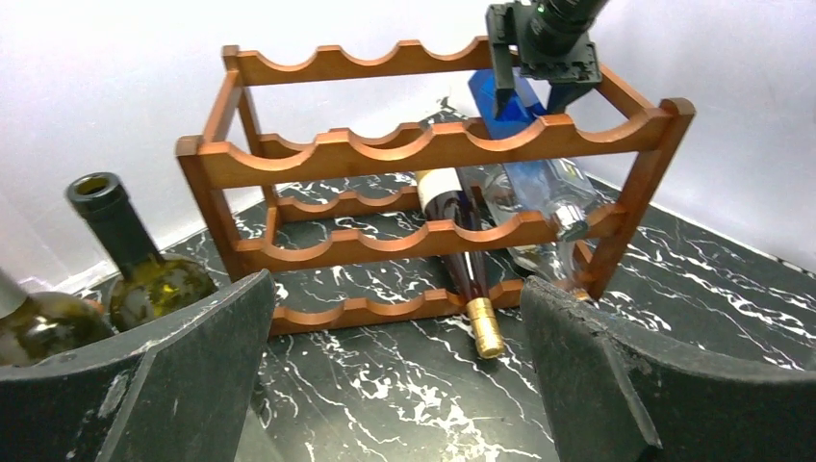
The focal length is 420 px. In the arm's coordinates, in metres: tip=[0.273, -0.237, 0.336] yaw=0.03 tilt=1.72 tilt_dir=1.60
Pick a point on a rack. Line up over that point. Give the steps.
Rack: at (454, 144)
Going straight down, the gripper lands: below the image
Error right in the image ≈ 0.047 m
Error up in the image ≈ 0.212 m
Image right, in the arm's axes = (cos(yaw), sin(yaw)) = (cos(0.03), sin(0.03)) = (1.000, 0.030)
Image up, in the arm's axes = (-sin(yaw), cos(yaw)) = (-0.030, 1.000)
Move = error right × image right + error up × image up = 0.047 × (1.000, 0.030) + 0.212 × (-0.030, 1.000) = (0.041, 0.213) m
Goal = tip + move = (0.273, -0.237) + (0.041, 0.213) = (0.314, -0.024) m
Length of the move = √(0.041² + 0.213²) = 0.217 m
Already lined up (within 0.02 m)? 0.217 ≥ 0.02, so no
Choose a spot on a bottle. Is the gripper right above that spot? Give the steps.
Bottle: at (163, 283)
Going straight down, the gripper lands: below the image
Error right in the image ≈ -0.166 m
Error up in the image ≈ 0.096 m
Image right, in the arm's axes = (cos(yaw), sin(yaw)) = (cos(0.03), sin(0.03)) = (1.000, 0.030)
Image up, in the arm's axes = (-sin(yaw), cos(yaw)) = (-0.030, 1.000)
Move = error right × image right + error up × image up = -0.166 × (1.000, 0.030) + 0.096 × (-0.030, 1.000) = (-0.169, 0.091) m
Goal = tip + move = (0.273, -0.237) + (-0.169, 0.091) = (0.104, -0.146) m
Length of the move = √((-0.169)² + 0.091²) = 0.192 m
Lined up (within 0.02 m)? 0.192 ≥ 0.02, so no
